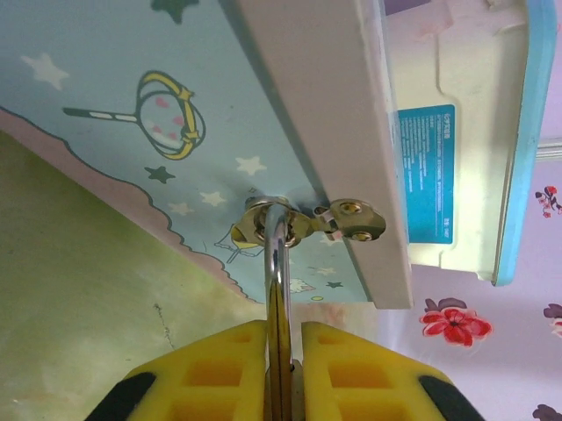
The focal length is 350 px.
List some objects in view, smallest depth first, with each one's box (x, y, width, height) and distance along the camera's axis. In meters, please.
1. light blue patterned cabinet: [0, 0, 411, 308], 0.059 m
2. brass metal latch: [231, 196, 154, 51], 0.082 m

